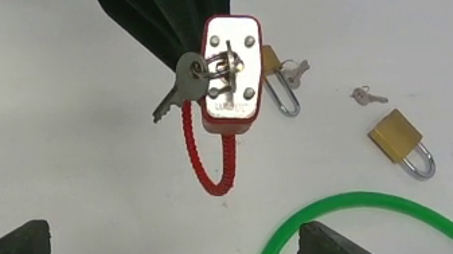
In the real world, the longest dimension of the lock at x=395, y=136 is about 0.075 m.
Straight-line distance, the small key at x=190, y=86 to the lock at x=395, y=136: 0.400 m.
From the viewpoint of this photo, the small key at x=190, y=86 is 0.157 m away.
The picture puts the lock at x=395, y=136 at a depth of 0.500 m.
